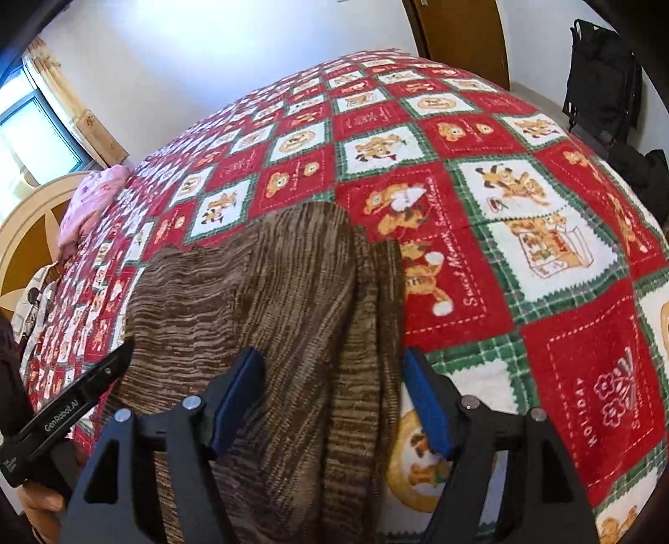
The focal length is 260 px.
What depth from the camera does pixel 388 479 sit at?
0.277 ft

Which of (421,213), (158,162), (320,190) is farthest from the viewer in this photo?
(158,162)

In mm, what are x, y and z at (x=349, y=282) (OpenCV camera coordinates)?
(8, -5, 122)

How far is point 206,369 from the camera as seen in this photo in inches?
4.93

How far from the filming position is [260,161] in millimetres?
272

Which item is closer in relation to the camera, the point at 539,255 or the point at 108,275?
the point at 539,255

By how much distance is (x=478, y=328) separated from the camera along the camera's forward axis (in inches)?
4.06

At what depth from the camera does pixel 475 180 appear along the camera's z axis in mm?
150

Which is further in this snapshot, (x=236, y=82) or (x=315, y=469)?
(x=236, y=82)

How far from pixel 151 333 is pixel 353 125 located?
0.278 m

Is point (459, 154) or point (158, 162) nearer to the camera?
point (459, 154)

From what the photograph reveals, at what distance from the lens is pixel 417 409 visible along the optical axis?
0.298ft

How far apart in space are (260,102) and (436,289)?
0.660 m

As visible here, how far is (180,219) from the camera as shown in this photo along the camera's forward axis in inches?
10.87

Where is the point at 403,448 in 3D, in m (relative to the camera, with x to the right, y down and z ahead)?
(0.029, 0.062, 0.089)

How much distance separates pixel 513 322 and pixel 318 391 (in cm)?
9.1

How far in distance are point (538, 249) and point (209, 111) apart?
1.720 metres

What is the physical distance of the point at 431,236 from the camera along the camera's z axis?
0.138 m

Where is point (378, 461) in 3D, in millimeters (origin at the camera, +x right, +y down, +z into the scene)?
(18, 66, 87)

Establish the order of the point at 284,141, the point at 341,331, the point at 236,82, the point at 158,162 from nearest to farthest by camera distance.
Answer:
1. the point at 341,331
2. the point at 284,141
3. the point at 158,162
4. the point at 236,82

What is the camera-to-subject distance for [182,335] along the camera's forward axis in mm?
142

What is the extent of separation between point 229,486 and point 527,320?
155 mm

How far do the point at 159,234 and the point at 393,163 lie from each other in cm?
29.5
